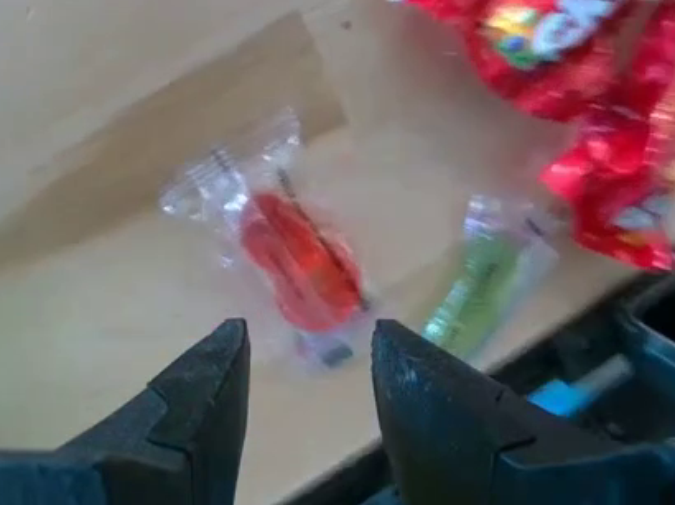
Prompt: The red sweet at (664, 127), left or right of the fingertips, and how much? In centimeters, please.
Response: Right: 9.3 cm.

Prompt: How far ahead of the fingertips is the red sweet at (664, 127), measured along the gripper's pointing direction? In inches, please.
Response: 1.7 in.

